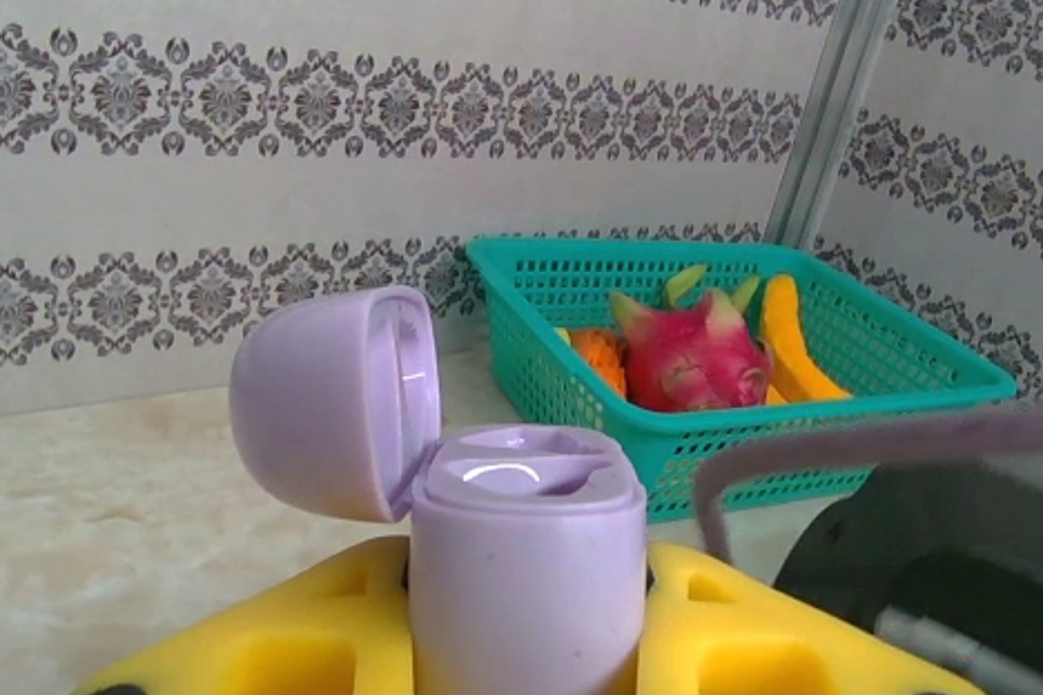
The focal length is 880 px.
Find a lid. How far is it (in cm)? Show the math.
Pixel: (335, 390)
Endpoints: (335, 297), (335, 515)
Size in the image = 515 - 297 = 218 px
True size ~ 2.0 cm
Distance from the camera = focal length * true size / size in the image = 880 * 2.0 / 218 = 8.1 cm
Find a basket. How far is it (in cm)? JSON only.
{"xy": [894, 359], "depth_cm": 70.3}
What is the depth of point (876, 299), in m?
0.737
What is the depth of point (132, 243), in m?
0.537
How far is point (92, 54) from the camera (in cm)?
48.1
